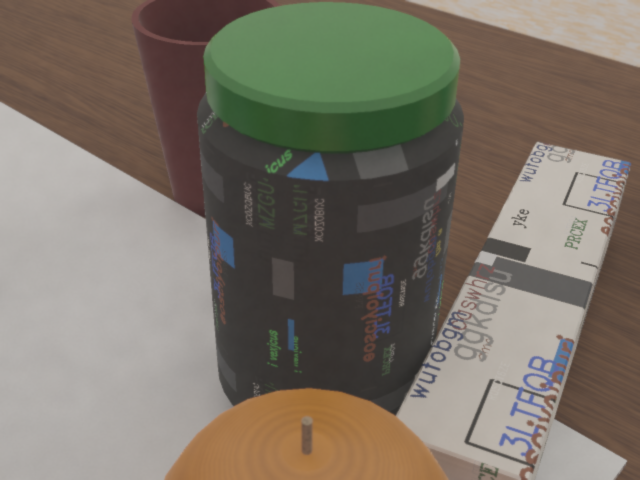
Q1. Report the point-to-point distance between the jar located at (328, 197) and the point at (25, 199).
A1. 23.4 centimeters

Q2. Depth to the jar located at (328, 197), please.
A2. 22.3 centimeters

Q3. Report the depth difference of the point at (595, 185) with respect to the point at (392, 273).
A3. 11.4 centimeters

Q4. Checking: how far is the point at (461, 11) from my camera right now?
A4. 305.7 centimeters

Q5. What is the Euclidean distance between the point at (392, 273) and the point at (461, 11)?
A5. 297.7 centimeters

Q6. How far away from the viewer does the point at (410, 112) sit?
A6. 21.8 centimeters

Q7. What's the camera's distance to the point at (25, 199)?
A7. 40.7 centimeters

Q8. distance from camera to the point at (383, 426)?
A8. 20.7 centimeters

